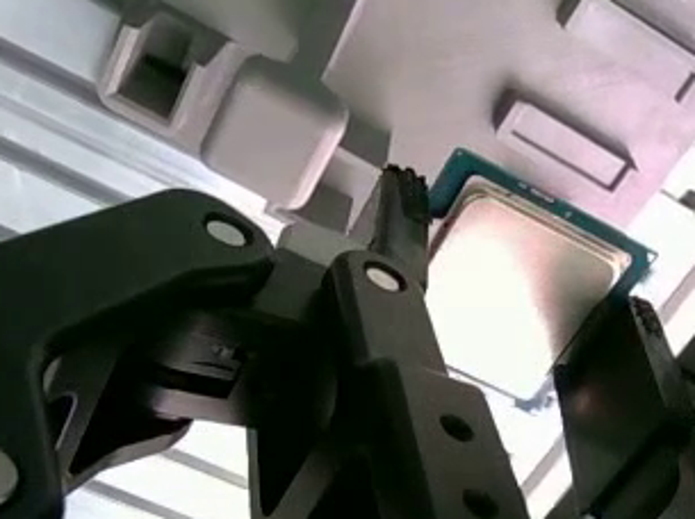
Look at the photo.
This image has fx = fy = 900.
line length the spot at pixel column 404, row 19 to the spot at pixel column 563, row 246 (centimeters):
21.5
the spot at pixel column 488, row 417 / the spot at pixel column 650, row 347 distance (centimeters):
6.0
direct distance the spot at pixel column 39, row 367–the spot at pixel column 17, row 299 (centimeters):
0.9
